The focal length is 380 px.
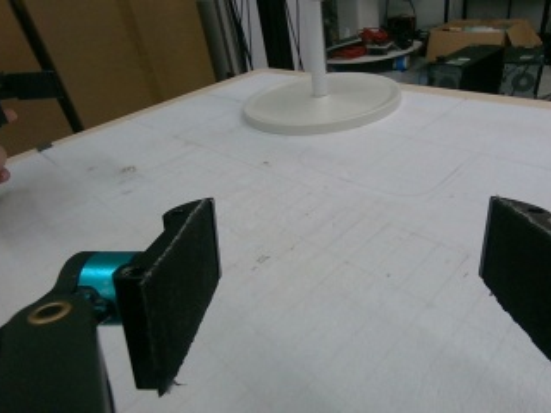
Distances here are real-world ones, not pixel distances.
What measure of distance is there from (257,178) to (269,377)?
205 mm

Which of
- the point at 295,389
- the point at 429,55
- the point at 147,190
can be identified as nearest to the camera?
the point at 295,389

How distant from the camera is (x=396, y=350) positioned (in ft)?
0.585

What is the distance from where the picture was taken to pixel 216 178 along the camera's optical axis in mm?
370

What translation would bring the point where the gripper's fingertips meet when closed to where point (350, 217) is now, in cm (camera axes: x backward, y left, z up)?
(-16.3, -3.6, -0.2)

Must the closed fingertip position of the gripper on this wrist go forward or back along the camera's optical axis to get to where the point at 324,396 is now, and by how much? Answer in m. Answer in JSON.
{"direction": "forward", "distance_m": 0.056}

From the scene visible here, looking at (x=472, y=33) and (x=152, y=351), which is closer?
(x=152, y=351)

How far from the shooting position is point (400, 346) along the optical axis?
0.180 m

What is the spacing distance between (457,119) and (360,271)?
0.252 metres

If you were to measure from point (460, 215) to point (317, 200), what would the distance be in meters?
0.109

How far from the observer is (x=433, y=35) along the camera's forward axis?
245.2 cm

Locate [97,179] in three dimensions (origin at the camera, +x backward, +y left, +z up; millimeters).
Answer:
(-416, 188, 28)

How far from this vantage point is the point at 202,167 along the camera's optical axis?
39.6 centimetres

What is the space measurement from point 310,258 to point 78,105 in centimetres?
189.7

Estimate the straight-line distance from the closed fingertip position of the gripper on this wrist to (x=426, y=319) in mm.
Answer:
111

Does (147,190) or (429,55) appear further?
(429,55)

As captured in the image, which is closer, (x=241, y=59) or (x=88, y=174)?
(x=88, y=174)

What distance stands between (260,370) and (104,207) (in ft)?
0.797

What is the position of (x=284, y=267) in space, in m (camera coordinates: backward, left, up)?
(-0.243, -0.007, -0.039)

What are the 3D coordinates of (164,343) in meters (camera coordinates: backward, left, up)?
(-0.074, 0.021, -0.026)

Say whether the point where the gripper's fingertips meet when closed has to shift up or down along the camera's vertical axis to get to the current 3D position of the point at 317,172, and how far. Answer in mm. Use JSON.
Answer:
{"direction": "up", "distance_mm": 37}

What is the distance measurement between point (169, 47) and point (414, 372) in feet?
6.917

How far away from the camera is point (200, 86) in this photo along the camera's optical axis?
2.152 m

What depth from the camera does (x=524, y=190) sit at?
0.262 m

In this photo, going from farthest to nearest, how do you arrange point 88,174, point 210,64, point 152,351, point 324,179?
point 210,64, point 88,174, point 324,179, point 152,351

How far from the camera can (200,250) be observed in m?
0.094

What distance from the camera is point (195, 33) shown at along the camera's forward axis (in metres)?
2.037
